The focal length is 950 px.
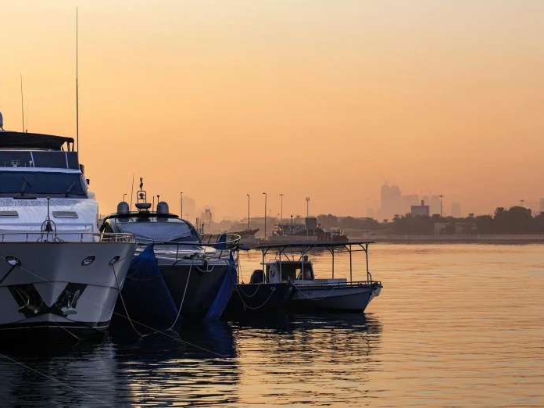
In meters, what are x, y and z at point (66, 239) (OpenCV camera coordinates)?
(-6.52, 1.13, 30.05)

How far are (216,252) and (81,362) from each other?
12.8 metres

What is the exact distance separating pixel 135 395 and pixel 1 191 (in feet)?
46.5

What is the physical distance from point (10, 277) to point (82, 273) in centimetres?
217

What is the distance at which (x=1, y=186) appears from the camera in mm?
34363

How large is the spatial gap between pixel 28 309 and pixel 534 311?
2823 centimetres

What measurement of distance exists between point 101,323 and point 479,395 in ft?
44.6

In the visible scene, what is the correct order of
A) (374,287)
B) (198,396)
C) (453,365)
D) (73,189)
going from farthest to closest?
(374,287), (73,189), (453,365), (198,396)

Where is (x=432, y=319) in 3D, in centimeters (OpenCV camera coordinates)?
(734, 527, 4323)

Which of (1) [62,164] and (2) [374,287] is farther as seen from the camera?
(2) [374,287]

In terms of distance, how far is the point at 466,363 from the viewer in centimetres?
2832

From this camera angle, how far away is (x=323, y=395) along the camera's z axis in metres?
22.7

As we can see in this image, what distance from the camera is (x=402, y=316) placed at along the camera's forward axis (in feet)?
148

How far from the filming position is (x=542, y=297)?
5818 centimetres

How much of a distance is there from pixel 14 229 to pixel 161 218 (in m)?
14.0

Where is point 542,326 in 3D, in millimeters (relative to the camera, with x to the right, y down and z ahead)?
(11503, 5211, 40296)

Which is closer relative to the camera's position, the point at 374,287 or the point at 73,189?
the point at 73,189

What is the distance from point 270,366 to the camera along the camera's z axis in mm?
27812

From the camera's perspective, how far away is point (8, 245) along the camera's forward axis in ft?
92.8

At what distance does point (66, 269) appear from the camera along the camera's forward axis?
2890cm

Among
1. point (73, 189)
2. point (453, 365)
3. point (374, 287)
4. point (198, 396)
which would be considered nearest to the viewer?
point (198, 396)

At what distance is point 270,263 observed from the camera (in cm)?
4978

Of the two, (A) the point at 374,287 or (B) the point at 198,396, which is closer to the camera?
(B) the point at 198,396
